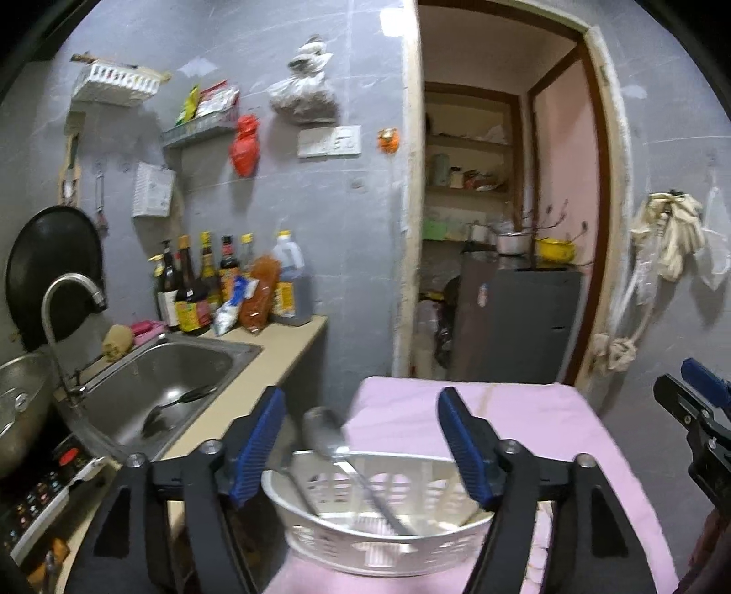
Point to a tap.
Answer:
[47,314]

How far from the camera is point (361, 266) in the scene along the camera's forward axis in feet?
2.53

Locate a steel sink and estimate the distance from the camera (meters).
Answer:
(156, 384), 0.598 meters

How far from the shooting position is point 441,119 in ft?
5.41

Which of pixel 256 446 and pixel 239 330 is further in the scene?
pixel 239 330

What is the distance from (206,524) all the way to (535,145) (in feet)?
7.10

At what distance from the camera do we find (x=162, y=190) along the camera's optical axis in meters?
0.61

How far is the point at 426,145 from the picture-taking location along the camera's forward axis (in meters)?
1.75

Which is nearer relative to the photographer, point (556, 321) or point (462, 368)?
point (556, 321)

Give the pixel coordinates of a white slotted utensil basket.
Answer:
(379,535)

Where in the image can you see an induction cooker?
[41,489]

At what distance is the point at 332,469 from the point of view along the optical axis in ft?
0.70

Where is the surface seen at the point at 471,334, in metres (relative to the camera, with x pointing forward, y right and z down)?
(1.350, 0.558, 0.083)

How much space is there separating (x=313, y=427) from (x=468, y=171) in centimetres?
210.8

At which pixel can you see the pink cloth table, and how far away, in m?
[526, 411], 0.416 m

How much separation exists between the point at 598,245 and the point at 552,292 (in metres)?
0.37

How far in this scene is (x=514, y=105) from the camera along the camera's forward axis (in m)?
1.37

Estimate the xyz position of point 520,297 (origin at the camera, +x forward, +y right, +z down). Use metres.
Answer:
(1.074, 0.688, -0.089)

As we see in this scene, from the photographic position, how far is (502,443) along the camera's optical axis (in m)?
0.07

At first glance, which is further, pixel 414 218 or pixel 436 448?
pixel 414 218

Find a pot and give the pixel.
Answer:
[18, 407]

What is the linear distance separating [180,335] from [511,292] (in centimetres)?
122.6

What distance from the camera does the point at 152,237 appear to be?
26.55 inches
